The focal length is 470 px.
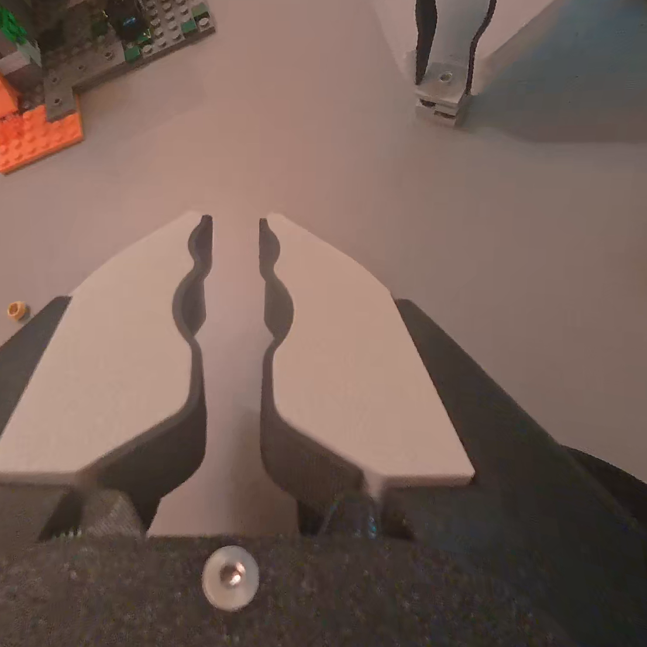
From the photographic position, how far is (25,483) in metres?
0.060

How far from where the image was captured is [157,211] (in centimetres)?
19.1

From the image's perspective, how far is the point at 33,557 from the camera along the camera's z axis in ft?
0.163

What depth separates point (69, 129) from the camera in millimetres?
204

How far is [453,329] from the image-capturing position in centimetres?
16.6

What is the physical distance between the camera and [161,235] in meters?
0.106

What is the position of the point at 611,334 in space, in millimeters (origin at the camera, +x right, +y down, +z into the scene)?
(82, 1, 160)

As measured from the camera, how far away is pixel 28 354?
0.074 meters

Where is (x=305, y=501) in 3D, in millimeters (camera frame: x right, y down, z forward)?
(-4, 27, 80)

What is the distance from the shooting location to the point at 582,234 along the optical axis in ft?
0.552

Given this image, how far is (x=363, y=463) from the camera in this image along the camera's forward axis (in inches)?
2.76
